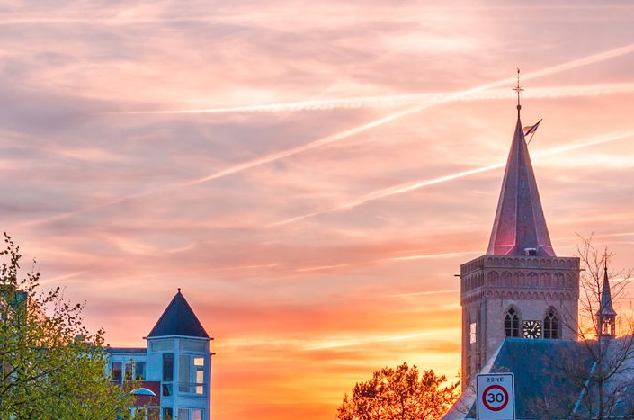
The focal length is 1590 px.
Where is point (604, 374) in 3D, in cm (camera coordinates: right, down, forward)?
(789, 451, 4314)

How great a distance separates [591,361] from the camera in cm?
4704

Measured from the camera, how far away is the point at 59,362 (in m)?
37.1

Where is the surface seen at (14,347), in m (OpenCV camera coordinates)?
(-6.41, 2.92, 33.86)

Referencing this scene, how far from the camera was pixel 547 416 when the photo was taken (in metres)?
64.6

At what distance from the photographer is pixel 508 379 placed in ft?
76.7

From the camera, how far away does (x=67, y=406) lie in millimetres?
37914

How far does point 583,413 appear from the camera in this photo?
72.1m

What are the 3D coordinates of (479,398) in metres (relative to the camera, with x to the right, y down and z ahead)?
(2.46, 2.85, 23.83)

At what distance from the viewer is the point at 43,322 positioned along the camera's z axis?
38.2 m

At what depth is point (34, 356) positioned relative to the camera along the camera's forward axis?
3537 cm

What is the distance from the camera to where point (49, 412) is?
36641mm
